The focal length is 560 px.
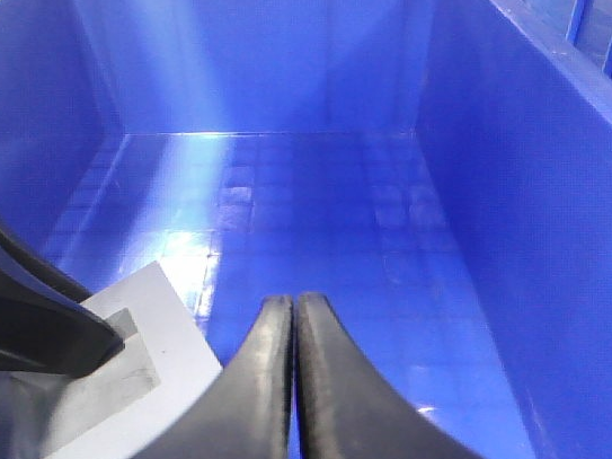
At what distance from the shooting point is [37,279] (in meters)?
0.23

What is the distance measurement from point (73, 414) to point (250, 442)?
15.3cm

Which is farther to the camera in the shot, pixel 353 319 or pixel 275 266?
pixel 275 266

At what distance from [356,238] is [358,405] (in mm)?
338

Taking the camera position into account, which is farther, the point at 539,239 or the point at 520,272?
the point at 520,272

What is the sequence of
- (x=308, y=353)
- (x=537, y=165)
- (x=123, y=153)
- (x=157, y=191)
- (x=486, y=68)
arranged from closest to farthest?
1. (x=308, y=353)
2. (x=537, y=165)
3. (x=486, y=68)
4. (x=157, y=191)
5. (x=123, y=153)

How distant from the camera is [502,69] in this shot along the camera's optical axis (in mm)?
321

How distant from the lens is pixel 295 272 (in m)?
0.39

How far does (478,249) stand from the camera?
36.2 centimetres

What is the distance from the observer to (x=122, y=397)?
7.82 inches

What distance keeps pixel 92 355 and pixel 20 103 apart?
24.6 cm

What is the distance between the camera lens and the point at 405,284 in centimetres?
37.5

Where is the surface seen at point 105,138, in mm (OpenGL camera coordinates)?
(-194, 88, -533)

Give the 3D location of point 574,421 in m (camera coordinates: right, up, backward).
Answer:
(0.115, -0.082, -0.251)

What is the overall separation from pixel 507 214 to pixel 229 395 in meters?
0.27

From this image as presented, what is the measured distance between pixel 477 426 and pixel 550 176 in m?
0.13

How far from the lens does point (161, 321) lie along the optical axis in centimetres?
20.8

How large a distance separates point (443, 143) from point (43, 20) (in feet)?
1.06

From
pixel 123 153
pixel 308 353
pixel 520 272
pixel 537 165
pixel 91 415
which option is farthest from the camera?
pixel 123 153

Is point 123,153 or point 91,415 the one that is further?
point 123,153

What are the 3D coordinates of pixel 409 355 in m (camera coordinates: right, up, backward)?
(0.060, -0.073, -0.331)

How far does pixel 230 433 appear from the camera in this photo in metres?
0.07

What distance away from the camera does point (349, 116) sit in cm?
52.7
